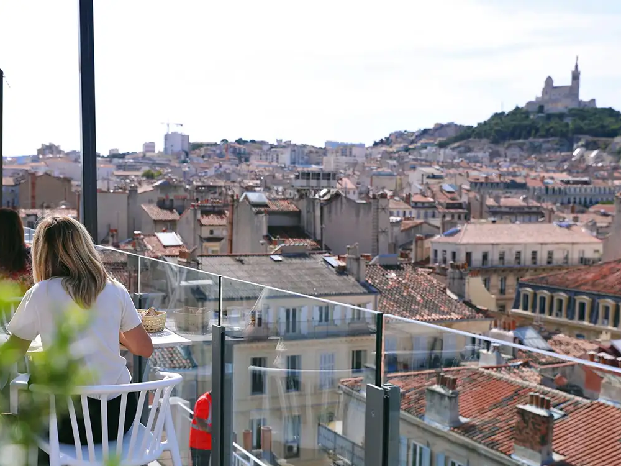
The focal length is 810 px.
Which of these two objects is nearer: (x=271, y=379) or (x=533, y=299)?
(x=271, y=379)

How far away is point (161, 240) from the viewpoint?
1153 inches

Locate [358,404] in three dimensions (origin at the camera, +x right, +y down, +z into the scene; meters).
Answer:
(0.14, 0.49, 2.33)

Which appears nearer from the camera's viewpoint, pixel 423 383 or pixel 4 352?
pixel 4 352

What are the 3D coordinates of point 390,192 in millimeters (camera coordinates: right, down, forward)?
(7104, -3540, 71605)

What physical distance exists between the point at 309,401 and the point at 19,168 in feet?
238

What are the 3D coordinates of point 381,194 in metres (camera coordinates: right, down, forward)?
(2.87, -1.54, 32.70)

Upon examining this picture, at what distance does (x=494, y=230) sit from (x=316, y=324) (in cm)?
3980

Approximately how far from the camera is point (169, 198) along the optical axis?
1538 inches

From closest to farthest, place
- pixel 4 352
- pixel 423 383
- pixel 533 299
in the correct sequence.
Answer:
pixel 4 352 → pixel 423 383 → pixel 533 299

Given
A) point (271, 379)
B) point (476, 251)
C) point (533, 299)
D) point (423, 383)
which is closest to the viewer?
point (423, 383)

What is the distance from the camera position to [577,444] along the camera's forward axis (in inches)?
86.0

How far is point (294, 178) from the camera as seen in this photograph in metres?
62.8

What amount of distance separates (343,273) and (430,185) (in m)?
54.0

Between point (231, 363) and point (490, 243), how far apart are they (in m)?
38.3

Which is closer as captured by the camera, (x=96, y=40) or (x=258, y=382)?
(x=258, y=382)

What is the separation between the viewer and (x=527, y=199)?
6437 centimetres

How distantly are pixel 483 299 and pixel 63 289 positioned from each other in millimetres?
31235

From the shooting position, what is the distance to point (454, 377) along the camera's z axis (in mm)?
2197

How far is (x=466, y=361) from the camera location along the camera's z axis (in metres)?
2.14

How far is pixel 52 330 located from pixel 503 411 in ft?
5.76

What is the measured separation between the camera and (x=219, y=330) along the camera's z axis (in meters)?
3.13

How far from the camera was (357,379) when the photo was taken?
7.73 feet
